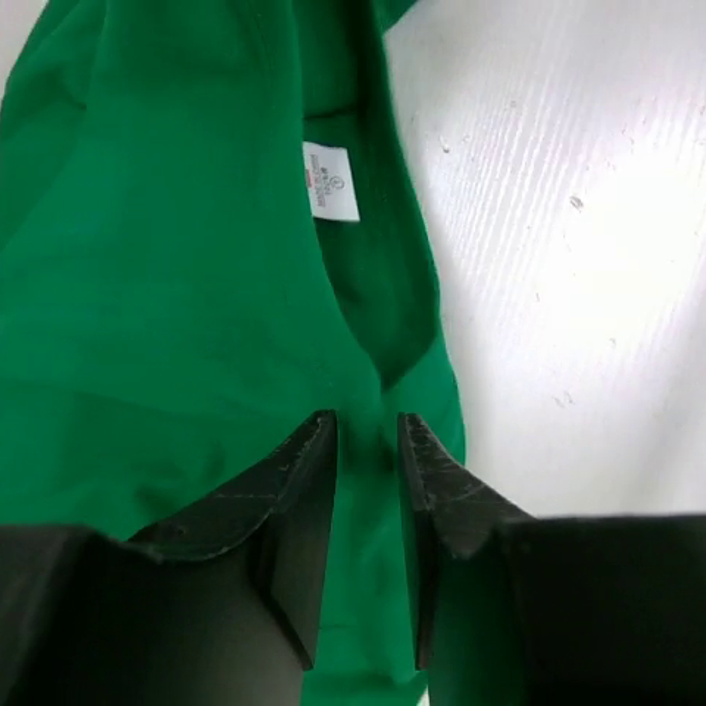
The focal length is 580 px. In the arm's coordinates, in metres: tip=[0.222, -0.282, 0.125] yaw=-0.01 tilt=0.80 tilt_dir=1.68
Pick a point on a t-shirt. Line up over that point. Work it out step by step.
T-shirt: at (163, 309)
Spot straight below the gripper: (405, 373)
Error right in the picture ≈ -0.100 m
Error up in the picture ≈ 0.030 m
Picture right, in the arm's axes = (cos(yaw), sin(yaw)) = (cos(-0.01), sin(-0.01)) = (1.000, -0.010)
Picture up, in the arm's axes = (-sin(yaw), cos(yaw)) = (0.010, 1.000)
Move = error right × picture right + error up × picture up = -0.100 × (1.000, -0.010) + 0.030 × (0.010, 1.000) = (-0.100, 0.031) m
Target = tip + move = (0.222, -0.282) + (-0.100, 0.031) = (0.122, -0.251) m
Length of the move = √((-0.100)² + 0.031²) = 0.105 m
Lined up to begin with (within 0.02 m)? 0.105 ≥ 0.02, so no
